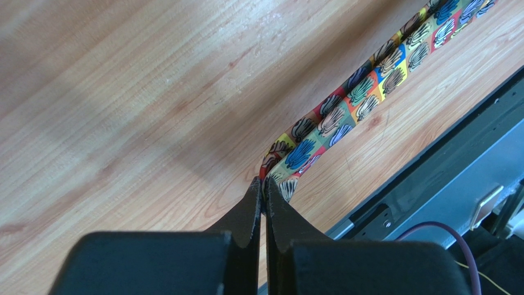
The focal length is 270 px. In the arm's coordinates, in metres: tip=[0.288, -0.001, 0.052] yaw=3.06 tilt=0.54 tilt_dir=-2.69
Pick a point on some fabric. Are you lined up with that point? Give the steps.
Fabric: at (443, 17)
Spot straight below the gripper: (233, 142)
Gap right in the image ≈ 0.117 m
Gap up in the image ≈ 0.078 m
Image right, in the arm's axes = (cos(yaw), sin(yaw)) = (cos(3.06), sin(3.06)) = (-0.997, 0.082)
Image up, in the arm's axes = (-sin(yaw), cos(yaw)) = (-0.082, -0.997)
Move = gap right · image right + gap up · image up = 0.117 · (-0.997, 0.082) + 0.078 · (-0.082, -0.997) = (-0.123, -0.068) m
Goal = tip + move = (0.288, -0.001) + (-0.123, -0.068) = (0.165, -0.069) m
Distance to move = √((-0.123)² + (-0.068)²) = 0.141 m
Lined up (within 0.02 m)? 0.141 ≥ 0.02, so no
